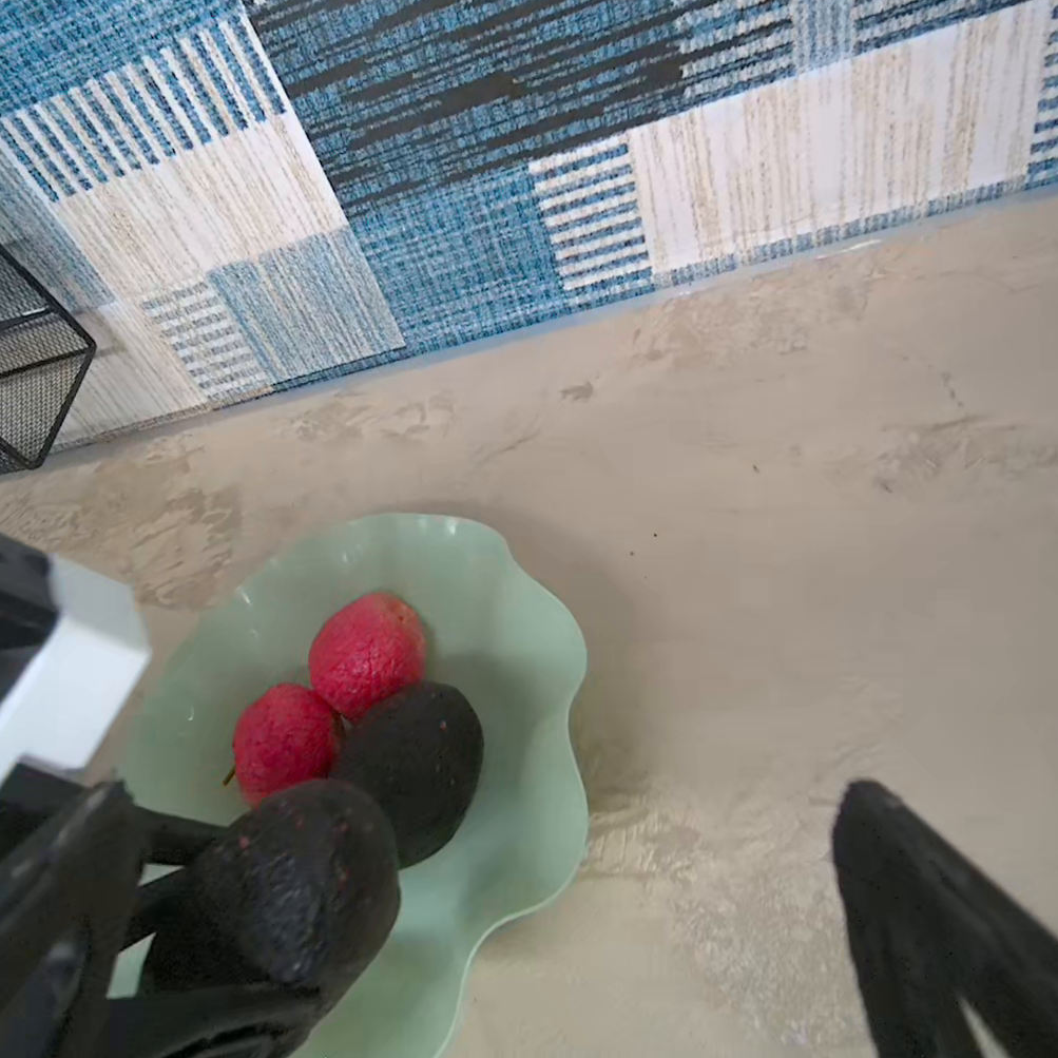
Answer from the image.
Would the red fruit at x=367, y=656 sit on the right once the photo is rotated through 180 degrees?

yes

Which way should the red fruit at x=367, y=656 slide to reach the nearer side edge of the photo, left or right?

left

Which way should the dark avocado at x=283, y=902 slide to reach the farther side edge of the photo, left or right?

right

